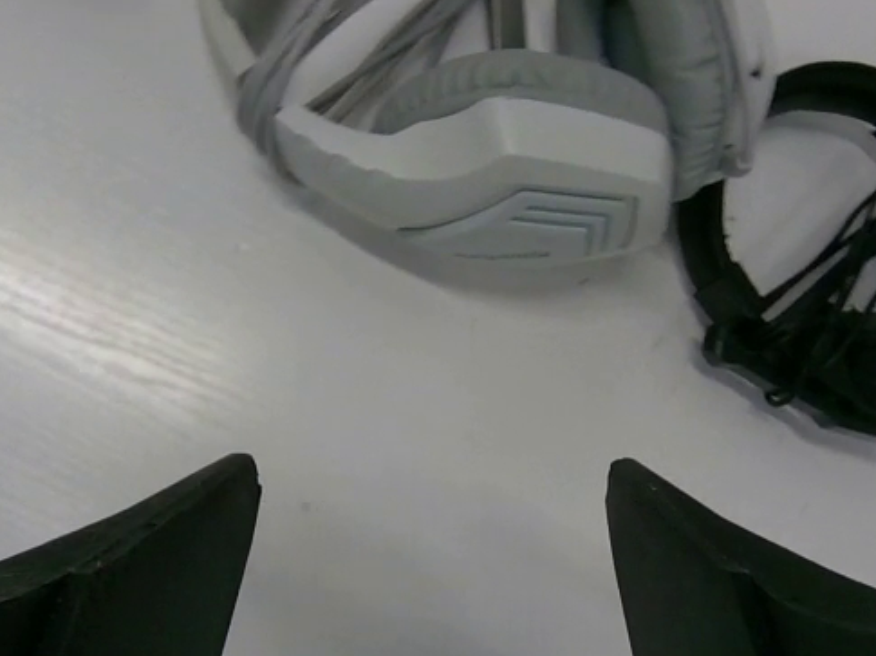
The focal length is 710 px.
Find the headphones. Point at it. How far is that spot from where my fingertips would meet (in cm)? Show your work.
Where the fingertips would meet: pixel (428, 472), depth: about 14.9 cm
Headphones: pixel (506, 152), depth: about 22.5 cm
Ahead = object depth - fingertip depth = 22.5 - 14.9 = 7.6 cm
Right of the fingertips: about 2.2 cm
Down from the fingertips: about -9.2 cm
Total distance = sqrt(ahead^2 + right^2 + down^2) = sqrt(7.6^2 + 2.2^2 + (-9.2)^2) = 12.1 cm
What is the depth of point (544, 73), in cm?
23.0
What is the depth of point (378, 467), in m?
0.297
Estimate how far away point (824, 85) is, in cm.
33.7
